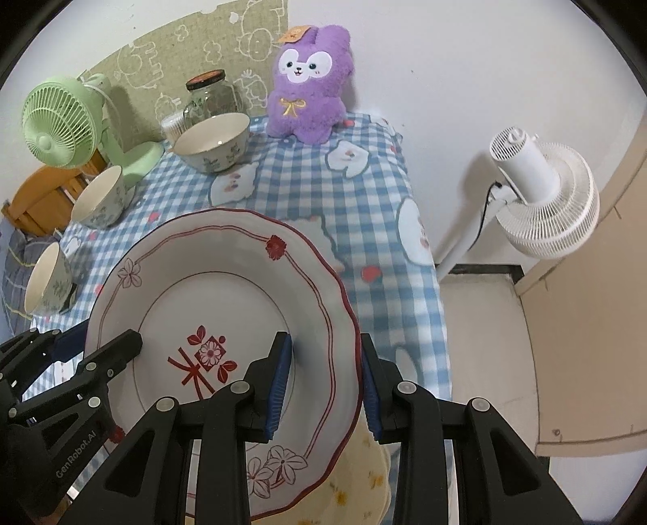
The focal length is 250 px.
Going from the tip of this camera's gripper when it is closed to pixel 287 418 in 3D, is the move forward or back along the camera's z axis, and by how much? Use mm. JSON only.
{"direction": "back", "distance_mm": 24}

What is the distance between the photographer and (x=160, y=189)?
34.6 cm

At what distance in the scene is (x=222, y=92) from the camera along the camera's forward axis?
0.312 meters

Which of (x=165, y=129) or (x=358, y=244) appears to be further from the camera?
(x=165, y=129)

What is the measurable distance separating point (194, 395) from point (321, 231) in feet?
0.715

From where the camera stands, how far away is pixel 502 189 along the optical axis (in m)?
0.391

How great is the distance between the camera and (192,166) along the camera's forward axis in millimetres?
300

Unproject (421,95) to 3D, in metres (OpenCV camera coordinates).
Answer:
(0.204, -0.370, 0.377)

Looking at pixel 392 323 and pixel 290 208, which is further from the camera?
pixel 290 208

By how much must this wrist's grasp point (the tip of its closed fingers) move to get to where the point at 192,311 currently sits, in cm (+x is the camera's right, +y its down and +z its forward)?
(-8.0, -1.6, 0.8)

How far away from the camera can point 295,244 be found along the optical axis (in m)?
0.124

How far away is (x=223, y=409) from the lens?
63mm

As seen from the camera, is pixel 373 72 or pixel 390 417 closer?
pixel 390 417

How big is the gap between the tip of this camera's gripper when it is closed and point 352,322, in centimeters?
3.4

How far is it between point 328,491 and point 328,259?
22.1cm

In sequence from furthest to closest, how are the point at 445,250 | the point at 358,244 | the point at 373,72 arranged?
1. the point at 445,250
2. the point at 373,72
3. the point at 358,244

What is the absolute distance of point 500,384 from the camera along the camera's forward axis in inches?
31.91

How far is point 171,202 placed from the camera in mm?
324

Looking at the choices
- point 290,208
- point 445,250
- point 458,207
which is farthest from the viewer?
point 445,250

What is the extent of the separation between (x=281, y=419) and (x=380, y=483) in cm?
10.1

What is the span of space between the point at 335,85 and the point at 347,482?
0.472 meters

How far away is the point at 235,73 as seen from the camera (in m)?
0.336

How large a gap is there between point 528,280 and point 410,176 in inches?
34.65

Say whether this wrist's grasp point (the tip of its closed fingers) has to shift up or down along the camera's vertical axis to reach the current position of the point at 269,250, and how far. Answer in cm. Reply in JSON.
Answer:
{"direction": "up", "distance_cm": 5.0}

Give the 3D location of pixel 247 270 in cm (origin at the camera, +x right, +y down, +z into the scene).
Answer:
(-4.2, -0.4, 13.7)

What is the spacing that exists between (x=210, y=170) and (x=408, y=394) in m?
0.369

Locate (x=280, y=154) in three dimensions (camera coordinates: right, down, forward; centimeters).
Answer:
(-6.4, -19.2, 35.4)
